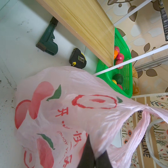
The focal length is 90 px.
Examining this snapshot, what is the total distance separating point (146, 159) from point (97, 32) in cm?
56.1

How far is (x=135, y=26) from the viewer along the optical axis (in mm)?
540

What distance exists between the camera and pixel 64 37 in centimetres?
40.2

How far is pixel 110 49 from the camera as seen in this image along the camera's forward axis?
30.5 cm

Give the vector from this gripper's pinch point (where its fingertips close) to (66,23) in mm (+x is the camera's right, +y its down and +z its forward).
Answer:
(-47, -169, 110)

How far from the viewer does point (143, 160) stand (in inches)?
16.67

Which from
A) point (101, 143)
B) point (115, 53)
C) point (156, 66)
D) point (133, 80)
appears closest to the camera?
point (101, 143)

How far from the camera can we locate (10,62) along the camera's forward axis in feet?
0.878

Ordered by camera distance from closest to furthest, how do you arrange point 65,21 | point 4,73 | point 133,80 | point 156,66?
1. point 65,21
2. point 4,73
3. point 133,80
4. point 156,66

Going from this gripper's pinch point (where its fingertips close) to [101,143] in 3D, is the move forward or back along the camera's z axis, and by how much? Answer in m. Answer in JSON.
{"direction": "back", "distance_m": 0.020}

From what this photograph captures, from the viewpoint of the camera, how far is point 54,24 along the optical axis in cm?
36.7

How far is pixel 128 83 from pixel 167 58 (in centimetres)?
47.0

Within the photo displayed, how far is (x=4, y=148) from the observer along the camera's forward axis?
0.737ft

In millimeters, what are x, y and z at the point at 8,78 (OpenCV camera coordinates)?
(-185, -13, 257)

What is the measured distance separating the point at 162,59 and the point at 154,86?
22.8 centimetres

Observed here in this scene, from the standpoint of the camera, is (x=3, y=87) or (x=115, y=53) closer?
(x=3, y=87)

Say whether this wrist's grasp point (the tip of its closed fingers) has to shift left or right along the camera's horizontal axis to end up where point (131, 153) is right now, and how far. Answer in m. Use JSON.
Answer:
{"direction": "right", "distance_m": 0.048}

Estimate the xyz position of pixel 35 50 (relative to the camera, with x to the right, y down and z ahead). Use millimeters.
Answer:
(-150, -98, 314)

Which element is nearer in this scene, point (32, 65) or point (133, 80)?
point (32, 65)

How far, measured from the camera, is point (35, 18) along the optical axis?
34.1cm

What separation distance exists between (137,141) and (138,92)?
725mm

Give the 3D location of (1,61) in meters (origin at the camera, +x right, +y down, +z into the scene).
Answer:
(-0.199, -0.053, 0.257)

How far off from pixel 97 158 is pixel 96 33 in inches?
11.08

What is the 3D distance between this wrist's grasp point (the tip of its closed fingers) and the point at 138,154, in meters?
0.521

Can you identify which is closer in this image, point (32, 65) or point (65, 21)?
point (65, 21)

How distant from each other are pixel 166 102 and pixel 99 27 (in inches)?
16.72

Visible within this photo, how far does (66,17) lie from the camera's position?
0.205m
